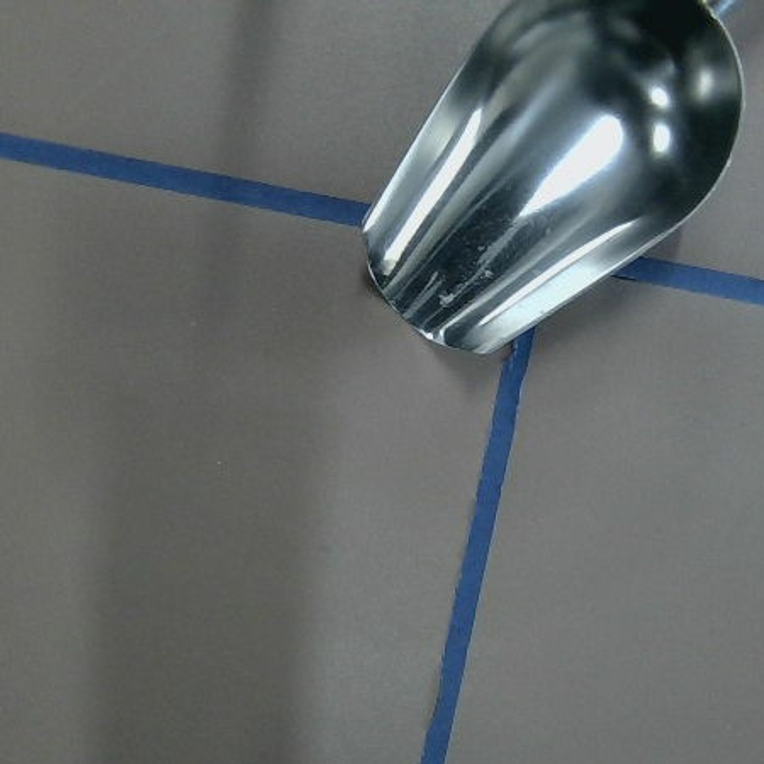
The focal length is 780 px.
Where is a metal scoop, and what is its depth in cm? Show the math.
Location: (581, 134)
Edge pixels: (451, 83), (668, 232)
Apparent span = sqrt((668 - 451)**2 + (232 - 83)**2) = 263 px
True span ~ 9.6 cm
Depth = focal length * true span / apparent span = 780 * 9.6 / 263 = 28.5 cm
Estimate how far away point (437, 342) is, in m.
0.317
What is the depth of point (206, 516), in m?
0.333
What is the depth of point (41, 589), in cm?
33.7
